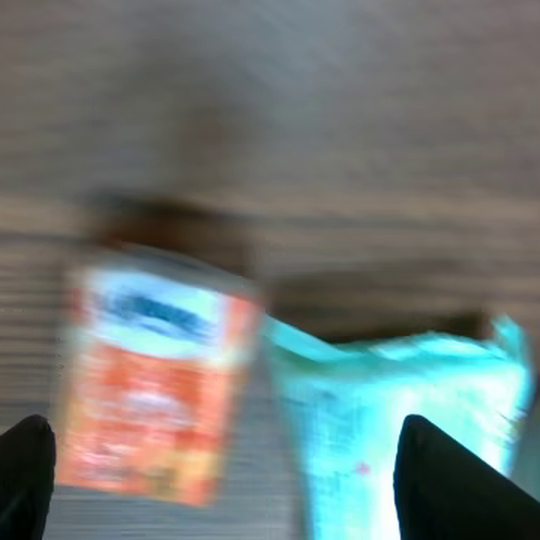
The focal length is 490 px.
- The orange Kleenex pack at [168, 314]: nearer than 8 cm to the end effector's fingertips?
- yes
